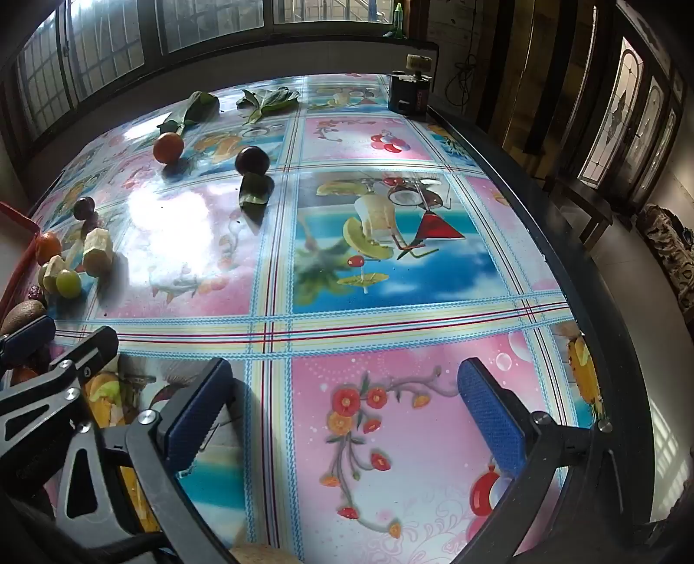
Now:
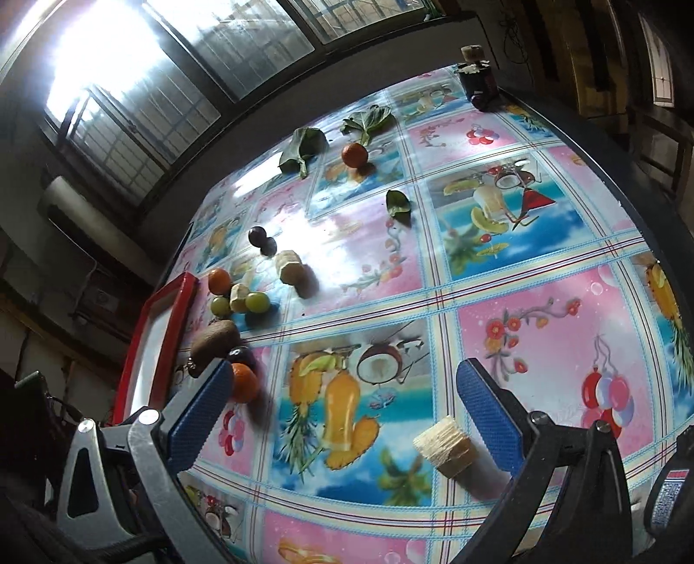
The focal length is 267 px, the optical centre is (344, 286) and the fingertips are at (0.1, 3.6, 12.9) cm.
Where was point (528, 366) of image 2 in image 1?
[392, 462]
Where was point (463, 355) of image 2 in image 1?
[290, 431]
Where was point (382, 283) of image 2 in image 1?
[199, 294]
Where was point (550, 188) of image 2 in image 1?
[460, 218]
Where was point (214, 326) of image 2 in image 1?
[23, 305]
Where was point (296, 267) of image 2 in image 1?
[100, 255]
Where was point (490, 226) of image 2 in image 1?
[366, 247]
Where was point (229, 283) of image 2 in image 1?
[55, 253]
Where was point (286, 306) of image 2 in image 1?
[93, 298]
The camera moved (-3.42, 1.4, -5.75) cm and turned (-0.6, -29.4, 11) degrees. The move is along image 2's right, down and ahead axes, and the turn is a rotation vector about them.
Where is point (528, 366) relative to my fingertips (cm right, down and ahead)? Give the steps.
Same point in image 1: (392, 462)
Lens distortion: large, but it mostly cancels out here
Corrected for the turn = (392, 462) rotated by (0.6, 29.4, -11) degrees = (612, 482)
Shift in y = 482 - 366 = 116 px
Pixels from centre = 482 - 286 = 196 px
Depth = (focal length * move down - pixels from centre * move ahead) / shift = (267 * 1.4 - 196 * (-5.75)) / 116 = (373.8 - (-1127)) / 116 = 1500.8 / 116 = 12.9 cm
Right of the camera ~ 11.3 cm
Down from the camera ~ 4.9 cm
From the fingertips = (right, down, depth) - fingertips = (11.3, 4.9, 12.9) - (0.1, 3.6, 12.9) = (11.2, 1.3, 0.0) cm
Between the fingers? no
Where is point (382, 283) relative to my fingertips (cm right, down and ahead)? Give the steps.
Same point in image 1: (199, 294)
Lens distortion: too large to triangulate
Estimated depth ~ 21.5 cm
Right of the camera = (x - centre x) * depth / focal length = (382 - 344) * 21.5 / 267 = 3.1 cm
Down from the camera = (y - centre y) * depth / focal length = (283 - 286) * 21.5 / 267 = -0.2 cm
From the fingertips = (right, down, depth) - fingertips = (3.1, -0.2, 21.5) - (0.1, 3.6, 12.9) = (3.0, -3.8, 8.6) cm
Between the fingers? no
